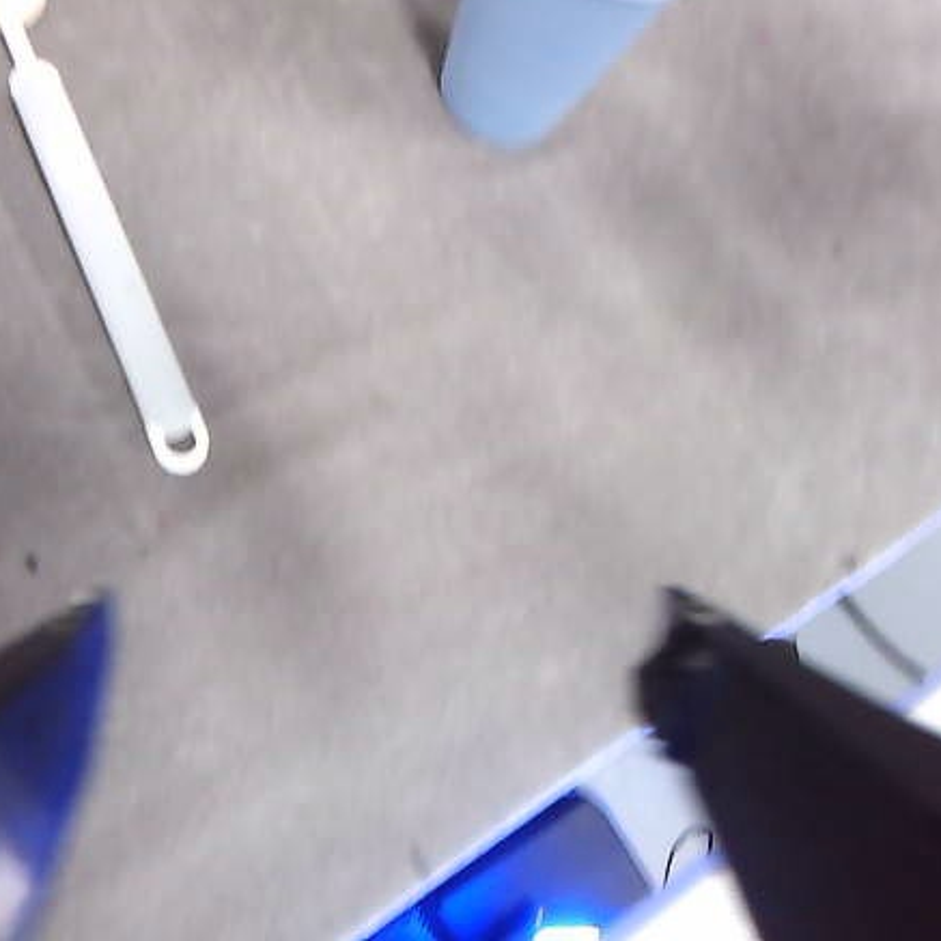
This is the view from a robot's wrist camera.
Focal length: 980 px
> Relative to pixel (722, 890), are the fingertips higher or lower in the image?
higher
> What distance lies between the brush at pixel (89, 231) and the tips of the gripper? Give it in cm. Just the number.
26.5
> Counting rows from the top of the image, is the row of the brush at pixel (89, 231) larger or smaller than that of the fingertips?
smaller
